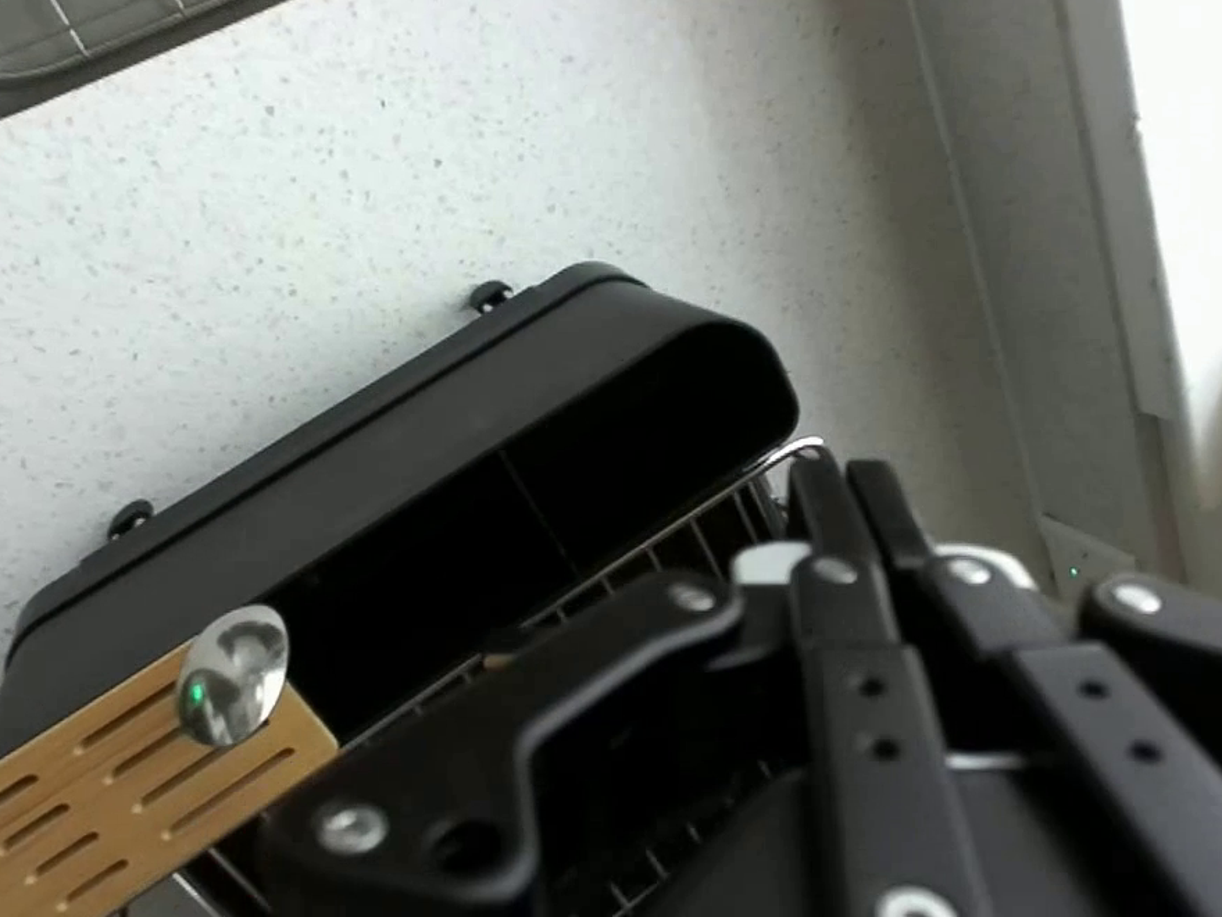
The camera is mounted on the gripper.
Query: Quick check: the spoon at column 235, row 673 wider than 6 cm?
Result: no
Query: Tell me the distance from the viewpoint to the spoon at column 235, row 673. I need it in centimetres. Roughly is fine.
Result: 29 cm
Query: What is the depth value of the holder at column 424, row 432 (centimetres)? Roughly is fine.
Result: 37 cm
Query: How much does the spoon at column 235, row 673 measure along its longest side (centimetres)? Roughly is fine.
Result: 4 cm
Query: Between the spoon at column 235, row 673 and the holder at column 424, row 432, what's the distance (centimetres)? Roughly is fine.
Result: 11 cm
